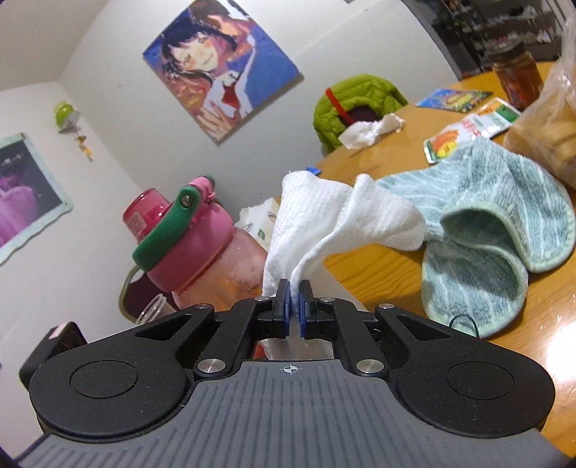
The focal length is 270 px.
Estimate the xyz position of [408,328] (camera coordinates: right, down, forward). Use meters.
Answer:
(0.038, 0.033, 0.079)

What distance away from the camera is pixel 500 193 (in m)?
0.124

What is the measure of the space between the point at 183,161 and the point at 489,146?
1.843 meters

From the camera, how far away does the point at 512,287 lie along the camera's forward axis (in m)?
0.121

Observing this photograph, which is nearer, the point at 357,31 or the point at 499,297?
the point at 499,297

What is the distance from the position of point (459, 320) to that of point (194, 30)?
6.284ft

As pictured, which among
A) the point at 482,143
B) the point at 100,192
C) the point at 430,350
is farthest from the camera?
the point at 100,192

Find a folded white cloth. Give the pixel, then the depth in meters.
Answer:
[324,223], 0.141 meters

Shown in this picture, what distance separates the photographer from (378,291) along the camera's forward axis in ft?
0.736

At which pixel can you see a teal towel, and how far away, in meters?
(485, 223), 0.136 meters

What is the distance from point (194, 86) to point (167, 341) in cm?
179.5

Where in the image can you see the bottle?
(215, 259)

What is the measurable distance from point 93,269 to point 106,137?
108.3 cm

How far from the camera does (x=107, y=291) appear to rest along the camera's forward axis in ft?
4.013

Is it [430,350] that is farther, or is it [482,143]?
[482,143]

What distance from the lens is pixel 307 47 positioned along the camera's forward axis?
132.9 centimetres

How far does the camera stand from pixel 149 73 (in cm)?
141.2

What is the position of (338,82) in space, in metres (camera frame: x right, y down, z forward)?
(0.241, -0.814, 1.321)

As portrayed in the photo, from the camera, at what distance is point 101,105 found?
1.502m

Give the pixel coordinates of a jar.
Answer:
(518,75)

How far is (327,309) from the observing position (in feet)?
0.318
